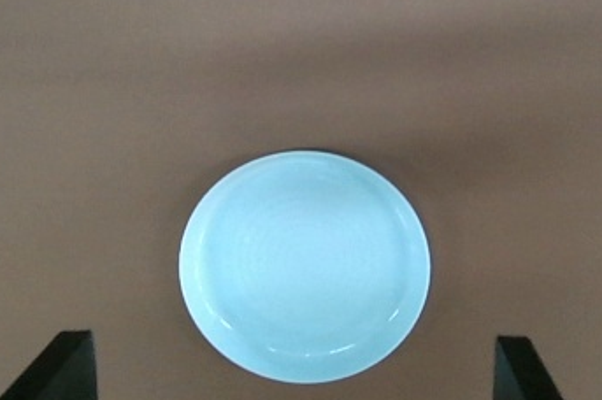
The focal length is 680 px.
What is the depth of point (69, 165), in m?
0.51
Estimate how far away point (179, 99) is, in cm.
49.4
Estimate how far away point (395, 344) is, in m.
0.52
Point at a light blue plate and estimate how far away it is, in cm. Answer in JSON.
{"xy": [304, 269], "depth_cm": 51.4}
